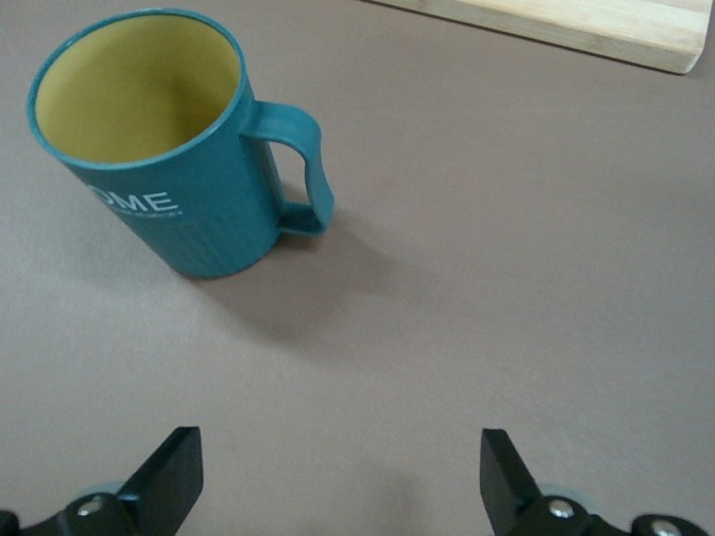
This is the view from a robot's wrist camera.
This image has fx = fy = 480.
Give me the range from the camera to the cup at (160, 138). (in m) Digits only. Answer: 0.245
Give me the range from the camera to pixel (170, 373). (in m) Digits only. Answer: 0.229
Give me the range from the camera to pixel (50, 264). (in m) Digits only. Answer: 0.262
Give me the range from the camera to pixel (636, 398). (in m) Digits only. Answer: 0.208
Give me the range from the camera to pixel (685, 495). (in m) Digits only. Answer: 0.190
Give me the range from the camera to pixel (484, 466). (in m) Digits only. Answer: 0.144
